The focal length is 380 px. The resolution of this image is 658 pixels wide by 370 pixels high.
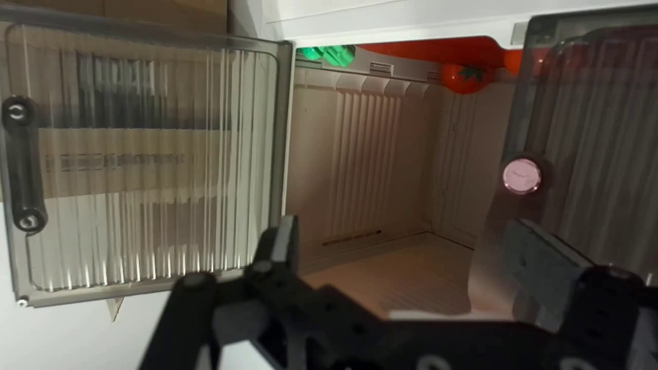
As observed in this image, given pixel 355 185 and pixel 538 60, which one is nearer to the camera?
pixel 538 60

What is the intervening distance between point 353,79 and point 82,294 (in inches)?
12.38

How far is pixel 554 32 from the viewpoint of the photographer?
14.4cm

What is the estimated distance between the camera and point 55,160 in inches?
10.23

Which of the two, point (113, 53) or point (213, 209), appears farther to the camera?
point (213, 209)

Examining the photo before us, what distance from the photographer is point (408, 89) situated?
47.0 centimetres

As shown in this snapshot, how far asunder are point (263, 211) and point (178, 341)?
255 millimetres

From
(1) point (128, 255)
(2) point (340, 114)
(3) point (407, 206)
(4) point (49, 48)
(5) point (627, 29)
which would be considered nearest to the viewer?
(5) point (627, 29)

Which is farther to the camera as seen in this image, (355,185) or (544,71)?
(355,185)

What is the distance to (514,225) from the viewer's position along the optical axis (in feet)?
0.51

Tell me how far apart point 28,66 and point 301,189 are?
242 millimetres

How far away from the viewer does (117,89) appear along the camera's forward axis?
26.4 cm

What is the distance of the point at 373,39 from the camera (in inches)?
8.96

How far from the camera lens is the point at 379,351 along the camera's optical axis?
0.08m

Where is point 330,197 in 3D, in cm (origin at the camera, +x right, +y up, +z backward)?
(0.1, -1.3, -43.7)

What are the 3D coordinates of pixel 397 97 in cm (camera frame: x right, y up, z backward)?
(8.3, 10.9, -46.3)

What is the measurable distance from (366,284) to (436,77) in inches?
10.79

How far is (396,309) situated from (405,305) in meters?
0.01

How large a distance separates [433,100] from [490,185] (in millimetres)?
134

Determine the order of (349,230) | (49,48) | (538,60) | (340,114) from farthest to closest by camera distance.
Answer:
1. (349,230)
2. (340,114)
3. (49,48)
4. (538,60)

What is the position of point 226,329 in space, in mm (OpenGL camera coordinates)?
(-30, -42, -111)

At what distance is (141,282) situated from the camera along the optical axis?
30.6 cm

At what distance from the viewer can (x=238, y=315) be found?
0.11m
